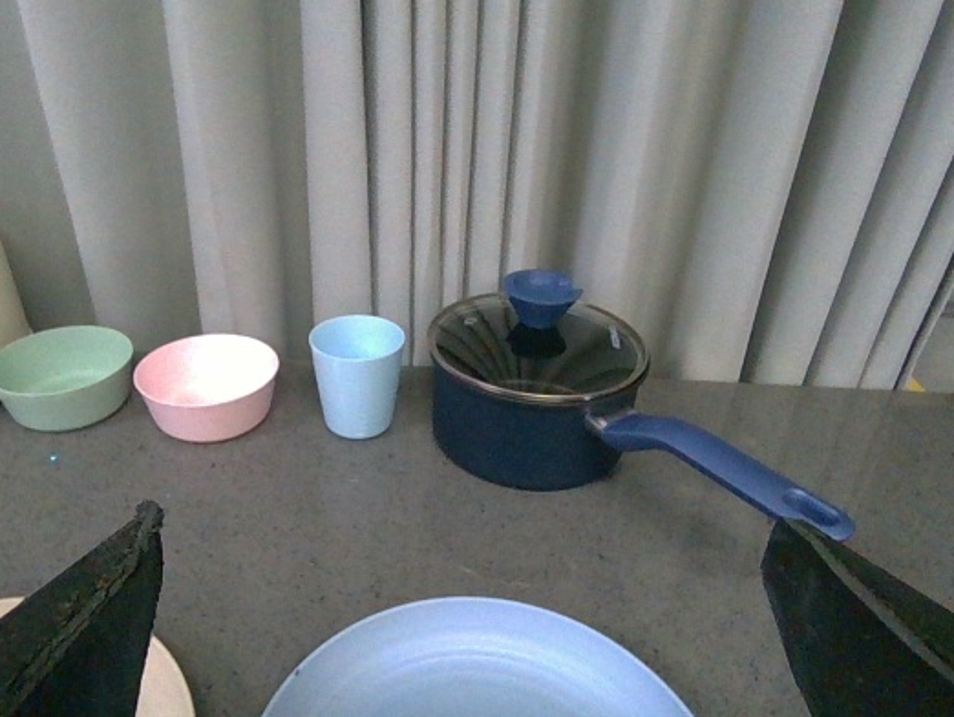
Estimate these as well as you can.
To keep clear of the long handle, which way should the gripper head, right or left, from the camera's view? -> Left
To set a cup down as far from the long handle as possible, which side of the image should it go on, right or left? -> Left
